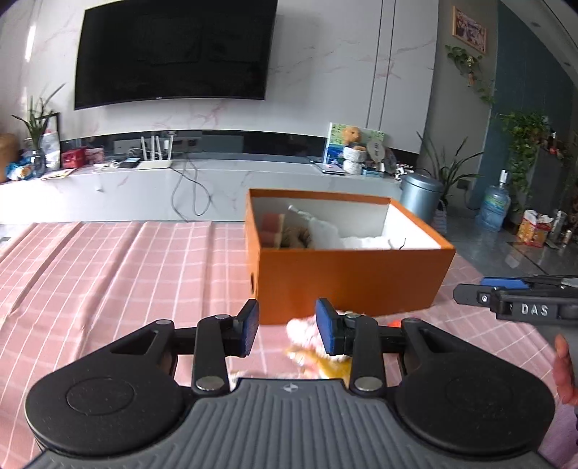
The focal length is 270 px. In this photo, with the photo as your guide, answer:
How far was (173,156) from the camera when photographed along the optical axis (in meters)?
1.464

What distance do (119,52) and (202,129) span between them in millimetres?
758

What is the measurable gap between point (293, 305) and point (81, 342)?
288 millimetres

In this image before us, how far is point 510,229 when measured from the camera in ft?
6.850

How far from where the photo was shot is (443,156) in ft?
6.067

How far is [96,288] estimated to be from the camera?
0.341m

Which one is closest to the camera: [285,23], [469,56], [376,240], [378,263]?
[378,263]

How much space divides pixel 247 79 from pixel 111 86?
821 mm

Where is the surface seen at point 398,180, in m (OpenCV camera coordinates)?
(0.719, -0.394, 1.653)

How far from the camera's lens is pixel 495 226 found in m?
1.983

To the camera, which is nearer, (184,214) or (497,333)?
(497,333)

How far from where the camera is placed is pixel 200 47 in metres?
1.139

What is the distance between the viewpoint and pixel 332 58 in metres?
1.382

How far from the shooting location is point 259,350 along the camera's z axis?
306mm

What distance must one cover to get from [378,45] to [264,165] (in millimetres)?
1129

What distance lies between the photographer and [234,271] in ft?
1.450

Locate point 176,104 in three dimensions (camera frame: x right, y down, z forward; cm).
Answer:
(-67.8, -81.5, 136.4)

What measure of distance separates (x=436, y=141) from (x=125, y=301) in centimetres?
217.1

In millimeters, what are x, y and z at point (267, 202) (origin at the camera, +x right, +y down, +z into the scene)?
(-40, -68, 483)

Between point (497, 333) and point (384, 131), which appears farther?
point (384, 131)

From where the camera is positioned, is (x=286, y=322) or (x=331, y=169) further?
(x=331, y=169)

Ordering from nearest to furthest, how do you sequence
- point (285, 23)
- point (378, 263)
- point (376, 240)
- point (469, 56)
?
1. point (378, 263)
2. point (376, 240)
3. point (285, 23)
4. point (469, 56)

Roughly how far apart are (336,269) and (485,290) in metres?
0.178
